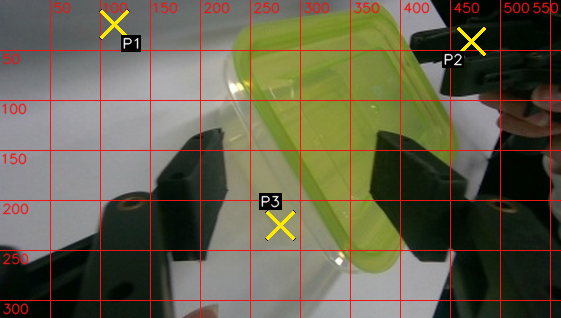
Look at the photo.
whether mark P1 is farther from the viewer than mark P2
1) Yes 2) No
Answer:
2) No
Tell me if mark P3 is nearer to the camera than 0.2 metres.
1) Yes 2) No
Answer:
1) Yes
